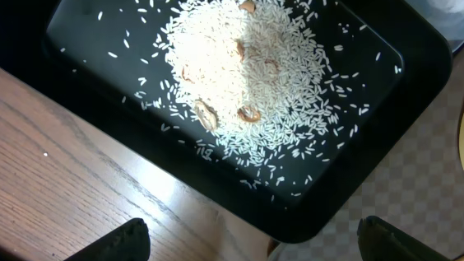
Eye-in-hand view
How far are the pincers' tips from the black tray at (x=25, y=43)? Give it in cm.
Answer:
21.6 centimeters.
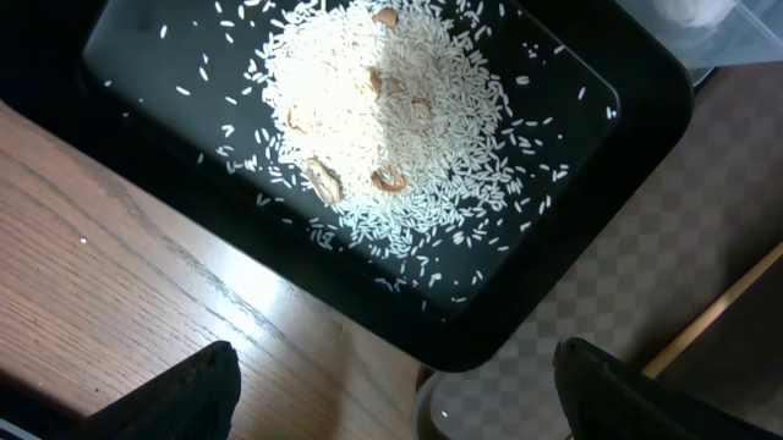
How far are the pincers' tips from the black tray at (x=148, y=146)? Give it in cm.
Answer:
18.7 centimeters.
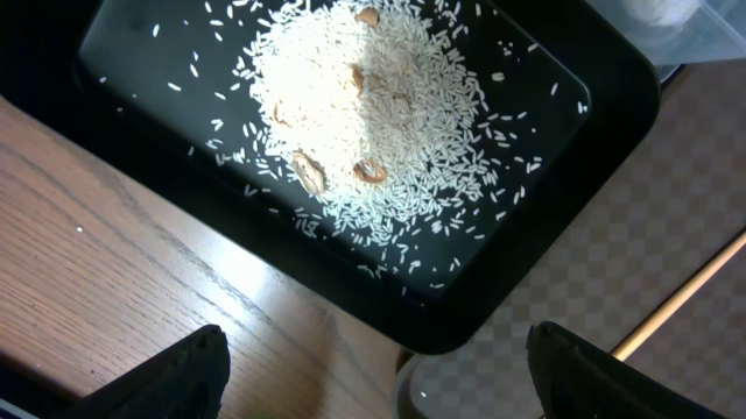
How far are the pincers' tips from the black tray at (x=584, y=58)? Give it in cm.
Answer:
18.9 centimeters.
